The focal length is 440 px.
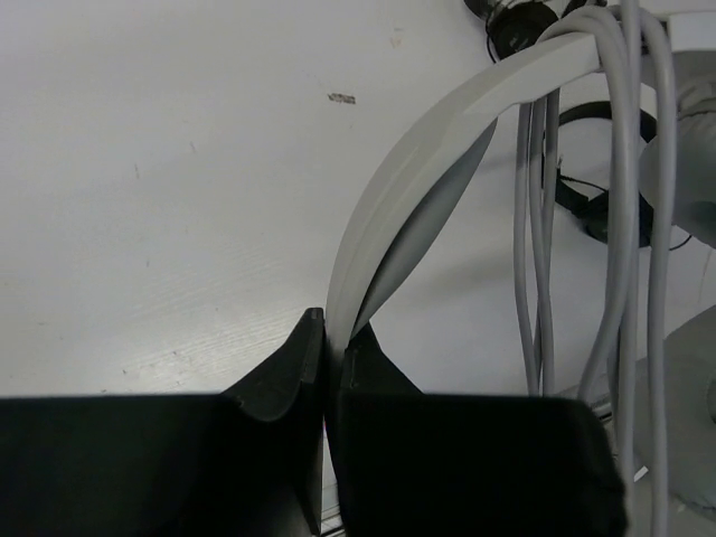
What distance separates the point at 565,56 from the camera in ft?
0.342

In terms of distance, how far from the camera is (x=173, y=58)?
0.495 meters

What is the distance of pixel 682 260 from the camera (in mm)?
489

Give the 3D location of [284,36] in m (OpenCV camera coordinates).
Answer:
(-0.086, -0.276, 0.509)

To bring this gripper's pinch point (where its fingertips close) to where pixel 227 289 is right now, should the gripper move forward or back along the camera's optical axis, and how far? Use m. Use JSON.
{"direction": "forward", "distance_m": 0.302}

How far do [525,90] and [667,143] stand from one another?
36 millimetres

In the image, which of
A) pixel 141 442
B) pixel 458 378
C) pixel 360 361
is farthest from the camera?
pixel 458 378

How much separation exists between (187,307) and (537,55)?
0.413 m

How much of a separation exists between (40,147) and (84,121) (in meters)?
0.052

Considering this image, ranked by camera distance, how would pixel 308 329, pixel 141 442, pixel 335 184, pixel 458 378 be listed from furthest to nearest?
pixel 335 184 > pixel 458 378 > pixel 308 329 > pixel 141 442

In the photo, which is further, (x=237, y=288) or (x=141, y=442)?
(x=237, y=288)

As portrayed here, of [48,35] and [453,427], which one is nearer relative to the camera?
[453,427]

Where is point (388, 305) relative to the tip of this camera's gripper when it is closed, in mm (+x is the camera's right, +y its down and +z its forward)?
(38, 18, 309)

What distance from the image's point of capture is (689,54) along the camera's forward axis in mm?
110

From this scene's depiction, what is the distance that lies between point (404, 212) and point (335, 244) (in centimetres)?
36.6

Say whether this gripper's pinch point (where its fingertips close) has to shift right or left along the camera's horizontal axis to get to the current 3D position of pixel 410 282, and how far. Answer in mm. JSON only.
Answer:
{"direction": "right", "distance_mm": 61}

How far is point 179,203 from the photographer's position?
18.29 inches

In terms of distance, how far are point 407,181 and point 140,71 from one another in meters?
0.506

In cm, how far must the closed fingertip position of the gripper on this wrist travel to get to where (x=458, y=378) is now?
33.2

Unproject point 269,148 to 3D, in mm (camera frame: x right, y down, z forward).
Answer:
(-98, -137, 483)

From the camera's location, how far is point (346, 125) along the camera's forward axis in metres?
0.493

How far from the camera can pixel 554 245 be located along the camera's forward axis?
1.580 feet

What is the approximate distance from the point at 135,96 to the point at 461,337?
441 mm

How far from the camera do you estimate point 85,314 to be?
0.437 metres

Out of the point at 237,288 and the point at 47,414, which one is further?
the point at 237,288

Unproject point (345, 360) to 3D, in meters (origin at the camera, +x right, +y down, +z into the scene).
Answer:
(-0.003, 0.020, 0.098)

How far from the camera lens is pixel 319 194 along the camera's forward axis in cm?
47.7
